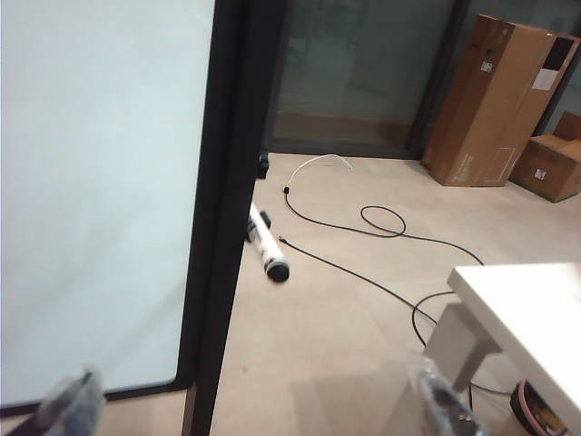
Looking at this photo, what's the depth of the pen near column 268, row 243? [centimetres] Just the number.
Answer:
28.0
Which is at less depth: the spot at column 454, row 382 or the spot at column 287, row 83?
Answer:
spot at column 454, row 382
depth of the spot at column 490, row 122 relative to the spot at column 202, row 248, how much more
[centimetres] Just the number.
Answer:
210.8
How far do you reckon the pen near column 268, row 243 is from the spot at column 287, row 83? [centimetres] Just the number.
Answer:
217.3
Which is closest to the camera between the spot at column 77, row 226 and the spot at column 24, row 133?
Answer:
spot at column 24, row 133
distance camera the spot at column 317, row 75
[centimetres] Just the number.
Answer:
234.7
How much distance lies between the spot at column 454, row 382 and the spot at column 490, row 122, point to point? [centimetres] Just the number.
Answer:
226.1
